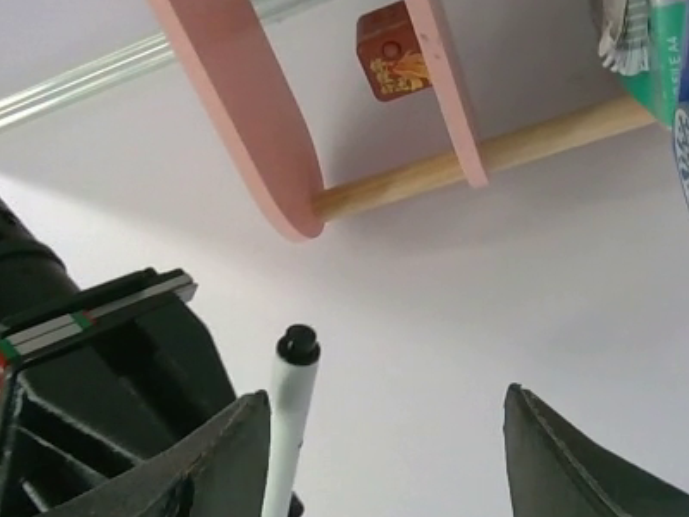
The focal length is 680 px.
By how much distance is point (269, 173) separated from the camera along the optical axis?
1.878 feet

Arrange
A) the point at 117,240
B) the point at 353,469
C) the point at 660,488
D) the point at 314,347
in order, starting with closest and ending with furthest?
the point at 660,488 → the point at 314,347 → the point at 353,469 → the point at 117,240

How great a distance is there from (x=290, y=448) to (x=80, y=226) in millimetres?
729

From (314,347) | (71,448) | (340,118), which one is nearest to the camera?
(314,347)

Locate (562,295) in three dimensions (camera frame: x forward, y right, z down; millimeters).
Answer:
(587, 193, 33)

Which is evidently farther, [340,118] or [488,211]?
[340,118]

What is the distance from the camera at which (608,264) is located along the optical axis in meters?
0.581

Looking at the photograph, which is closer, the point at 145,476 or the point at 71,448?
the point at 145,476

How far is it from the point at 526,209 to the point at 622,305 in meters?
0.128

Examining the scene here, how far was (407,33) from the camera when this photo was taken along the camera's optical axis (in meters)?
0.555

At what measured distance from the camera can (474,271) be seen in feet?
2.053

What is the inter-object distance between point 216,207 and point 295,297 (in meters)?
0.151

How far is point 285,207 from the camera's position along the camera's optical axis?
1.922ft

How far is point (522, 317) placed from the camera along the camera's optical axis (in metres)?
0.593

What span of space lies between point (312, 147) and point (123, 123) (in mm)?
288

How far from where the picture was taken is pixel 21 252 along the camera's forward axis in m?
0.245

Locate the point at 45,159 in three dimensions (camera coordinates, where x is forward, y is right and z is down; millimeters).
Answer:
(887, -374, -123)

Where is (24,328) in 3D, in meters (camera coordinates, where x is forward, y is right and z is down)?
(0.200, -0.092, 0.020)

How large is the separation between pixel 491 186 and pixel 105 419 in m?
0.519

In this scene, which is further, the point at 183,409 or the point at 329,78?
the point at 329,78

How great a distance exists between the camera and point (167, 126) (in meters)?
0.827

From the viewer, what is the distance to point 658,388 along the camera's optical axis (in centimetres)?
52.9

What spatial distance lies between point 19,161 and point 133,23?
0.778ft
